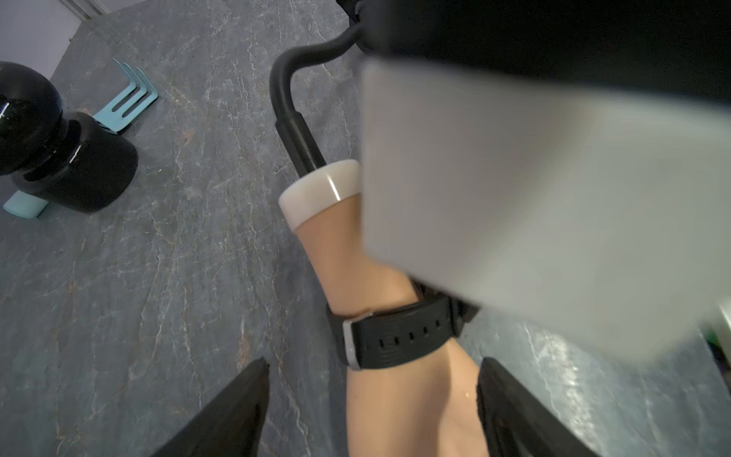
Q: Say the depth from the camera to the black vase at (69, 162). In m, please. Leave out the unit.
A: 0.246
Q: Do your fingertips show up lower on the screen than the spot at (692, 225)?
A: yes
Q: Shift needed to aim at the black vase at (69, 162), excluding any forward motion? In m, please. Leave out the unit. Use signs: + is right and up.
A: [-0.288, 0.027]
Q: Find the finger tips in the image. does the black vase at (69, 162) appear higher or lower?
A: higher
